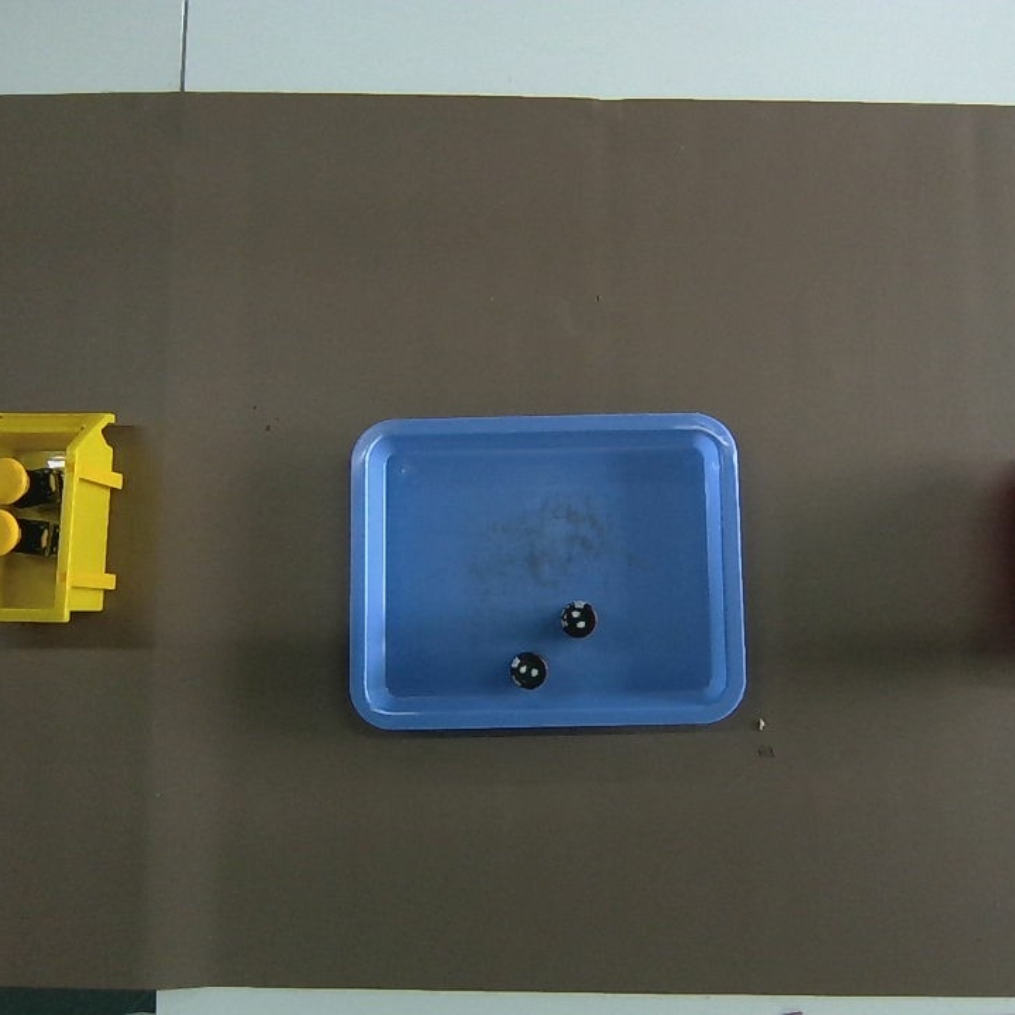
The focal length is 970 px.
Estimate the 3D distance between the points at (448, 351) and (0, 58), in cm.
51.5
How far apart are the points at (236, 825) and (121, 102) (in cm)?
66.3
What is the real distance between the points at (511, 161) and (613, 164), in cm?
9.5
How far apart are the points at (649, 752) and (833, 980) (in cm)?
24.2
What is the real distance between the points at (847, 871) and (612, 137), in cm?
68.3
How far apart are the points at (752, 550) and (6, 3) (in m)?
0.871
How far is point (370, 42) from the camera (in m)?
0.911
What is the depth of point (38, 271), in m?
0.882
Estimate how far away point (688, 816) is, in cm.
82.5
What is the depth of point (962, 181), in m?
0.889
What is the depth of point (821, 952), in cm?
81.3
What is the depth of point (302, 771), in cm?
83.6
